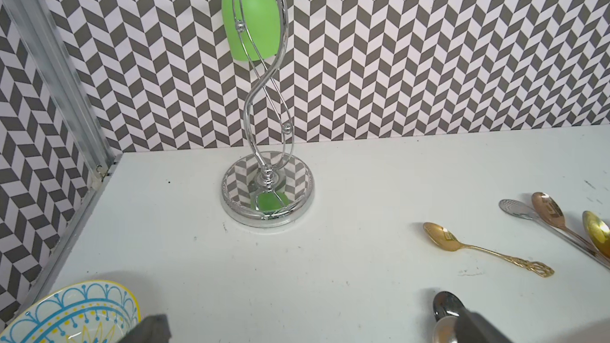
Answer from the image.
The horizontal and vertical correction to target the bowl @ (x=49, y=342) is twenty-four centimetres to the left and nineteen centimetres down.
